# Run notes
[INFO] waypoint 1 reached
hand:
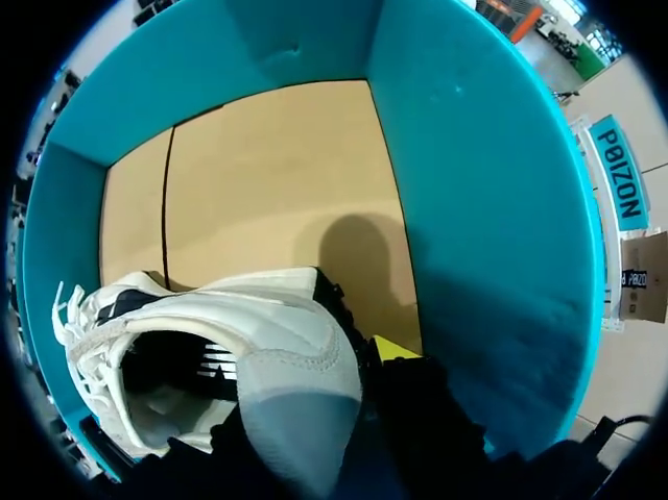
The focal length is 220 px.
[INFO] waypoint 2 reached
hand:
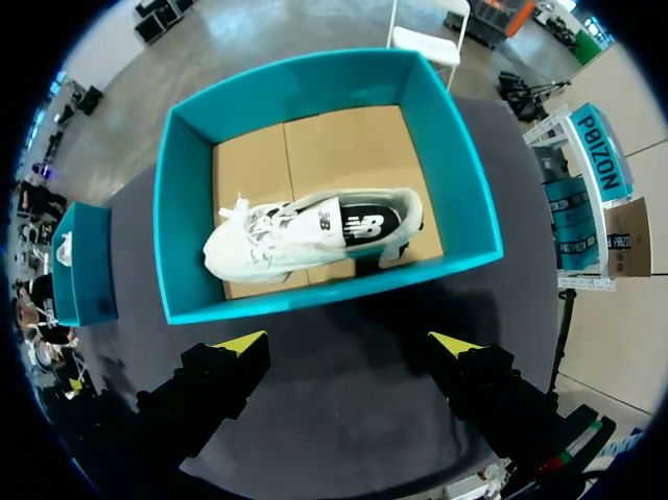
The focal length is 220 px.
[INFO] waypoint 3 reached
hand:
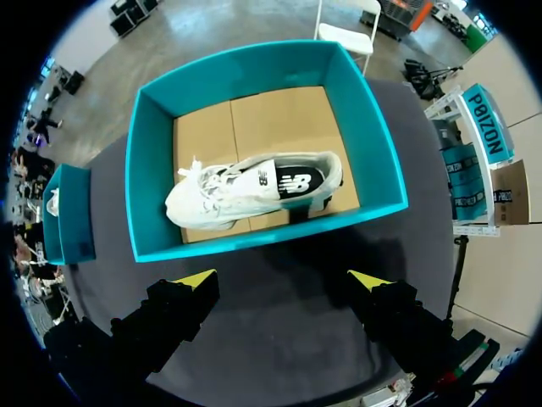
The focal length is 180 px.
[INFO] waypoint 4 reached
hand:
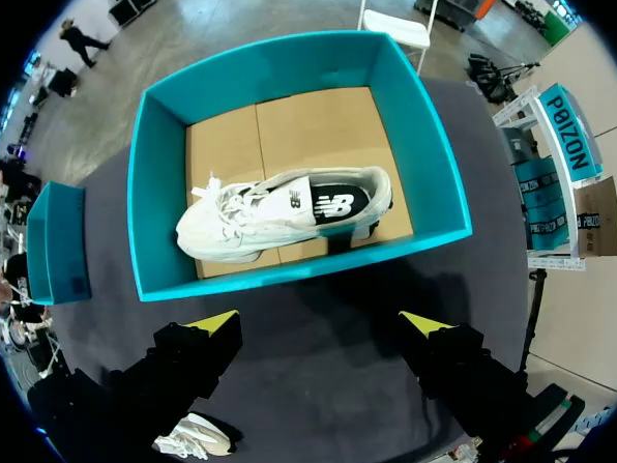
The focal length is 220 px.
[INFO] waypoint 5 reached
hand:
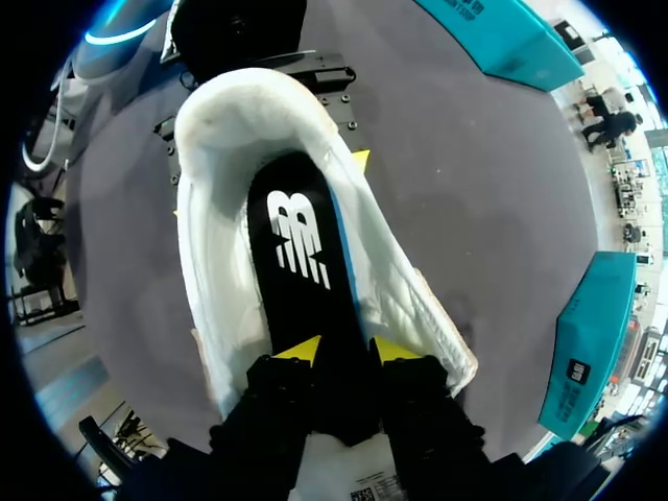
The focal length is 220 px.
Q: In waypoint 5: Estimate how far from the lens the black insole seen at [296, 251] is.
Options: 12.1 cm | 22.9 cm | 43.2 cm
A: 12.1 cm
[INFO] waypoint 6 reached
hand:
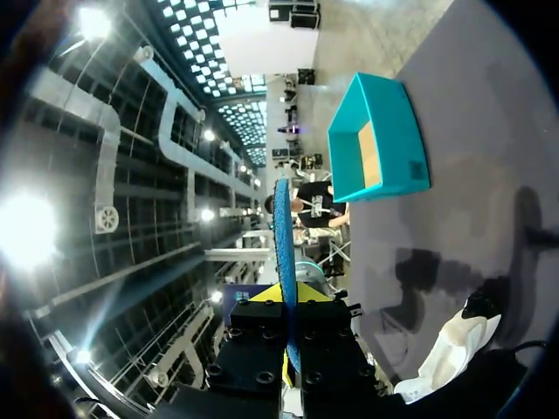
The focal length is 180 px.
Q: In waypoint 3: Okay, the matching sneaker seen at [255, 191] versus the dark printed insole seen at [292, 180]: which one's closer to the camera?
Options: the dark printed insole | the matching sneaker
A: the matching sneaker
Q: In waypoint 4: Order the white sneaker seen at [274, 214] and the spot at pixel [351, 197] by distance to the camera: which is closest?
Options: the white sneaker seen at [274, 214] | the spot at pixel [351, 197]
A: the white sneaker seen at [274, 214]
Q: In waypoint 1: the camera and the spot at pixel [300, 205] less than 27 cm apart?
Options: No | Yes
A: Yes
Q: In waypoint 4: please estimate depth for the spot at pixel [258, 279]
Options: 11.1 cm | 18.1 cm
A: 18.1 cm
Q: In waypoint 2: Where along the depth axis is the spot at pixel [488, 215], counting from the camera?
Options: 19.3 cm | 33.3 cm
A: 19.3 cm
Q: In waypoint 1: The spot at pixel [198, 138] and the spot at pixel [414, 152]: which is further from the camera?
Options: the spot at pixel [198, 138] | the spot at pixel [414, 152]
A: the spot at pixel [198, 138]
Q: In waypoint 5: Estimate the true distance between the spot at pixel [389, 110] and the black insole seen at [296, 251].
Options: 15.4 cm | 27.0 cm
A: 15.4 cm
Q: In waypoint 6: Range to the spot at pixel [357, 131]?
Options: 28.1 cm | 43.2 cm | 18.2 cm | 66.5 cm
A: 66.5 cm
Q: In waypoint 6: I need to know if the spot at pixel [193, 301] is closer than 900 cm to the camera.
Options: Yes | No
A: Yes
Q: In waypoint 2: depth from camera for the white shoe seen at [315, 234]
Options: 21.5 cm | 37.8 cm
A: 21.5 cm
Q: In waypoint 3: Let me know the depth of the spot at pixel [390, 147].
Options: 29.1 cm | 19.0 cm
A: 19.0 cm
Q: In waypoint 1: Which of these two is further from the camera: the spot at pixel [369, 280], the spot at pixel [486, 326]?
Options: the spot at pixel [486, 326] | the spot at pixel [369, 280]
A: the spot at pixel [369, 280]
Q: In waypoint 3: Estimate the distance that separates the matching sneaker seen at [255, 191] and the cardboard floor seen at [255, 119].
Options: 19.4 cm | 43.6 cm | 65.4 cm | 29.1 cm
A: 19.4 cm
